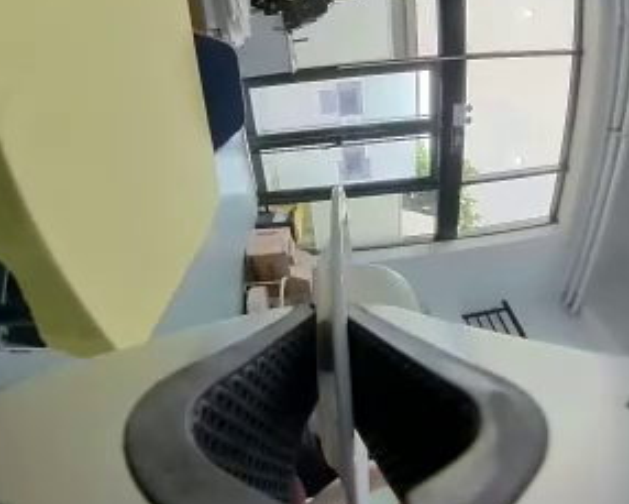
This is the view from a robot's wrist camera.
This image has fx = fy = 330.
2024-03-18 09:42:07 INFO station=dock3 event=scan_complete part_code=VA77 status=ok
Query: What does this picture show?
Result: A gripper with black textured pads holds a thin, pale object in a room with a yellow surface, cardboard boxes and large dark-framed windows, seen turned on its side.
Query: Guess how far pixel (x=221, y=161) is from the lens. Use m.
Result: 3.09
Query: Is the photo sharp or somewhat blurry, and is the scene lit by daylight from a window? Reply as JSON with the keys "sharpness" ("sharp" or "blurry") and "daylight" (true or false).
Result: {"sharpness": "blurry", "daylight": true}
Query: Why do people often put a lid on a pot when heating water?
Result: A lid traps heat and steam, so the water boils faster.
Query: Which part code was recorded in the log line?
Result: The recorded part code was VA77.
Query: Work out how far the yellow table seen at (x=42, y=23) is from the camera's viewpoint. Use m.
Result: 0.30
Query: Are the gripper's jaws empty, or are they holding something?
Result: Holding something
